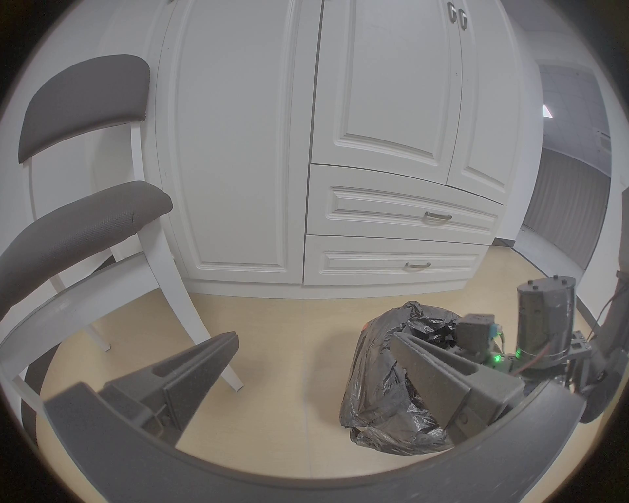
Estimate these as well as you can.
The distance from the camera to point (404, 312) is 0.249 metres.
The picture puts point (217, 359) at a depth of 0.068 metres.
For point (326, 345) versus point (288, 187), the deeper object is point (326, 345).
Seen from the camera, point (423, 230) lies at a depth of 0.471 metres.
The vector from point (423, 230) to point (428, 115) has a length of 0.330 metres.
Measured from the camera, point (428, 115) is 0.302 metres away.
The depth of point (385, 201) is 0.420 metres.
In the real scene, point (217, 359) and point (385, 201) are separated by 0.464 metres, point to point.
